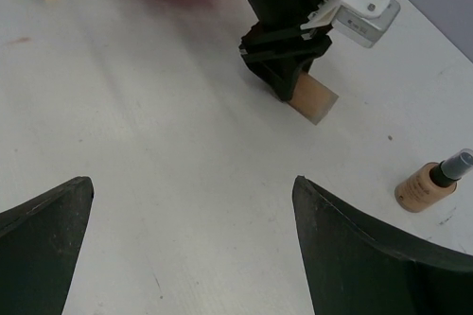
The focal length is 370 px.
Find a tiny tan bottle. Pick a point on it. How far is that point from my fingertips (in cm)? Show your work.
Where the fingertips would meet: at (191, 187), depth ≈ 14.9 cm
Tiny tan bottle: at (432, 183), depth ≈ 36.8 cm
Forward = object depth − fingertip depth = 36.8 − 14.9 = 21.9 cm
Right of the fingertips ≈ 23.2 cm
Down from the fingertips ≈ 2.0 cm
Distance = √(forward² + right² + down²) = √(21.9² + 23.2² + 2.0²) = 32.0 cm
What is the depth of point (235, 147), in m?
0.42
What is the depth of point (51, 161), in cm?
38.5
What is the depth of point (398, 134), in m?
0.46
